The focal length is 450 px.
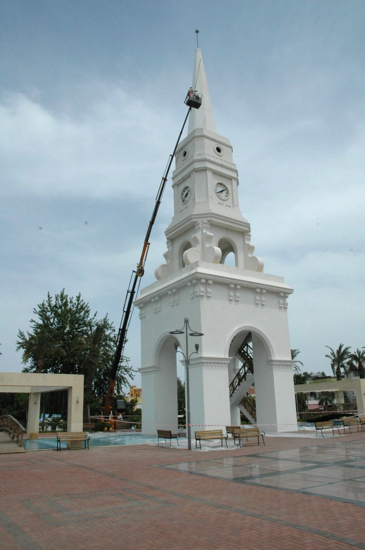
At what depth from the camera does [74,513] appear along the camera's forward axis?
7754 millimetres

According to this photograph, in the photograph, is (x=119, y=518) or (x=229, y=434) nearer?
(x=119, y=518)

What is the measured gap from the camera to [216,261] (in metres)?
25.2

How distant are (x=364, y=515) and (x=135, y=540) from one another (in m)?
3.66

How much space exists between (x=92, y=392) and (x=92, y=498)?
36933 mm

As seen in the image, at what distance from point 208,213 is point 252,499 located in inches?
784

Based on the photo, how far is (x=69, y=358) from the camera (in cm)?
4203

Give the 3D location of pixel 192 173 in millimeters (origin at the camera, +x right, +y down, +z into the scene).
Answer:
(663, -6395, 28297)

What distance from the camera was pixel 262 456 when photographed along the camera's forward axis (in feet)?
47.6

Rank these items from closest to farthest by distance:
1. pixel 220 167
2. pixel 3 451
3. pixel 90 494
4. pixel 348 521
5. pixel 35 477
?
1. pixel 348 521
2. pixel 90 494
3. pixel 35 477
4. pixel 3 451
5. pixel 220 167

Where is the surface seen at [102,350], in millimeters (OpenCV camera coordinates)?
(-7772, 7372, 43625)

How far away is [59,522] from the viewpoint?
7191mm

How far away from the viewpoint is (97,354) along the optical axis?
4138 centimetres

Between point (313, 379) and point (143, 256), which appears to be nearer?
point (143, 256)

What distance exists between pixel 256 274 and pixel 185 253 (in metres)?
4.33

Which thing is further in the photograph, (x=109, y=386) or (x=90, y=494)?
(x=109, y=386)

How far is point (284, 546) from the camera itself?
19.2 feet

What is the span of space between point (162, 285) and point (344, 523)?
65.8 feet

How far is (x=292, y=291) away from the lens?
26906mm

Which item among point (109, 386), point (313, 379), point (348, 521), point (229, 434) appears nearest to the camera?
point (348, 521)

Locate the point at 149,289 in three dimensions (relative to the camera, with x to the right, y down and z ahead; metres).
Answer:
(-2.06, 0.92, 28.20)

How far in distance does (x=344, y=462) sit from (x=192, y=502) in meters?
5.93

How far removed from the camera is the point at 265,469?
11789 millimetres
